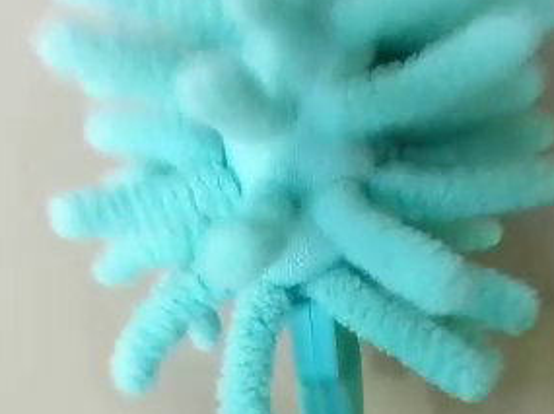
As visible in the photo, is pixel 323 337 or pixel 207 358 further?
pixel 207 358

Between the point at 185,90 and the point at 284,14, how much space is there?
16mm

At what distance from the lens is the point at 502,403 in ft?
0.566

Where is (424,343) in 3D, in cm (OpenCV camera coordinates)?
(2.0, 1.8, 9.2)

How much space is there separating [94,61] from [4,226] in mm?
119

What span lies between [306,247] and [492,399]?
107 millimetres

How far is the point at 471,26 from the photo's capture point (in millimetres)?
88

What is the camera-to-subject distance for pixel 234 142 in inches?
3.68

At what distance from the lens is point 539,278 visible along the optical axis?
6.51 inches

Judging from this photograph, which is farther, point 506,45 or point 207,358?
point 207,358

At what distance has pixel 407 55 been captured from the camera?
9.2 cm

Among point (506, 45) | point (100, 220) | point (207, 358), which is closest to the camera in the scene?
point (506, 45)

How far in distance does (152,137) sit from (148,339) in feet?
0.104

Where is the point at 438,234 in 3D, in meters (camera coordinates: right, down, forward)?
(0.023, 0.004, 0.098)

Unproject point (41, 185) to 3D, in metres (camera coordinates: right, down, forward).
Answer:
(-0.069, -0.008, 0.199)

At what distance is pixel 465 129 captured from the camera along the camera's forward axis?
0.318 ft

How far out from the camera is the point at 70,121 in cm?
19.3

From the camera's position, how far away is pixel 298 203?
0.092 meters

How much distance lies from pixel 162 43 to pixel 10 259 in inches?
5.15

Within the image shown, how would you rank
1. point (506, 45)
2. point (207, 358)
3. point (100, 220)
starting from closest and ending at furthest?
point (506, 45), point (100, 220), point (207, 358)

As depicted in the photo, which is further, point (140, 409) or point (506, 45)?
point (140, 409)

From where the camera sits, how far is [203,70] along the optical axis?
90 mm

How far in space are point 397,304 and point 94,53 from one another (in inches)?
2.28
